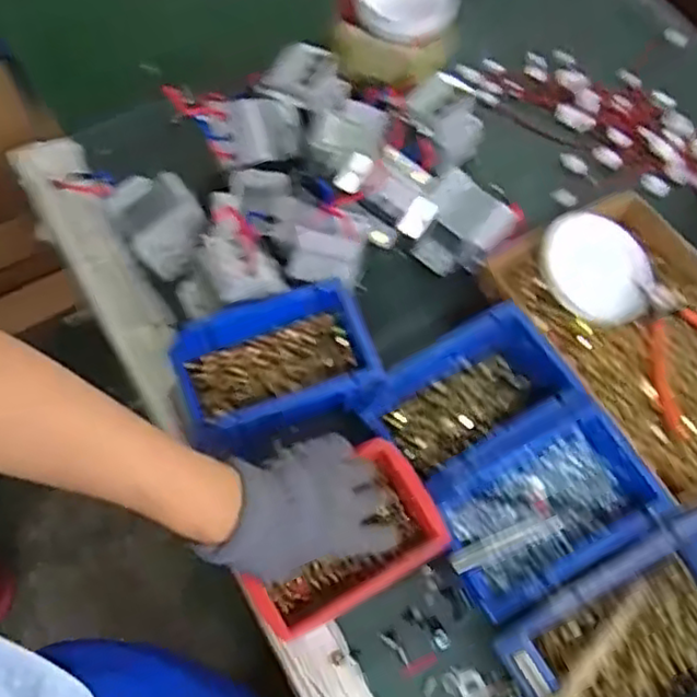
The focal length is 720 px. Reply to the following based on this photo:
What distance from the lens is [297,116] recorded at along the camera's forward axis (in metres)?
0.724

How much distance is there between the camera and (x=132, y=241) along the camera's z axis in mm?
662

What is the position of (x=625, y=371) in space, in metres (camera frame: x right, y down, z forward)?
(0.236, 0.020, 0.608)

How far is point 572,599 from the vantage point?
49.0 centimetres

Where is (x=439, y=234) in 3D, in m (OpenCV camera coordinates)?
(0.084, -0.104, 0.666)

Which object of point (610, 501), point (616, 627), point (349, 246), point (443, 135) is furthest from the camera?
point (443, 135)

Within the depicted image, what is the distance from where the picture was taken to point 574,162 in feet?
2.512

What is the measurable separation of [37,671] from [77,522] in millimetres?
1048

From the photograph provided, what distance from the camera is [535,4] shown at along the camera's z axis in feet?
2.871

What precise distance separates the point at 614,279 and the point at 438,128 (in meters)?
0.231

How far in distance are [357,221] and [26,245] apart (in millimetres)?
1173

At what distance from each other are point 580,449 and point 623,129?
394mm

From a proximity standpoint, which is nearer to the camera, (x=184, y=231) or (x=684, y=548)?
(x=684, y=548)

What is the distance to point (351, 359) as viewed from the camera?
2.055 ft

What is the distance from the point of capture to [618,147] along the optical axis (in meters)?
0.782

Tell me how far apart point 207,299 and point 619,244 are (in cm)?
37.2

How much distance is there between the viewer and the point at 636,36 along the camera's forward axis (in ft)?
2.888

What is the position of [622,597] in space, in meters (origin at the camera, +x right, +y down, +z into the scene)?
(0.204, 0.186, 0.526)

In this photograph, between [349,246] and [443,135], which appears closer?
[349,246]

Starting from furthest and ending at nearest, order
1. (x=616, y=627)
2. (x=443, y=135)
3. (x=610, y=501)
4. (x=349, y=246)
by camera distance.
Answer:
(x=443, y=135) > (x=349, y=246) > (x=610, y=501) > (x=616, y=627)

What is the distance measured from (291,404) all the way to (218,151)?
255 millimetres

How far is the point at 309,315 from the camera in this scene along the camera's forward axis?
24.68 inches

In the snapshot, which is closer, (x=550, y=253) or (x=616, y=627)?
(x=616, y=627)
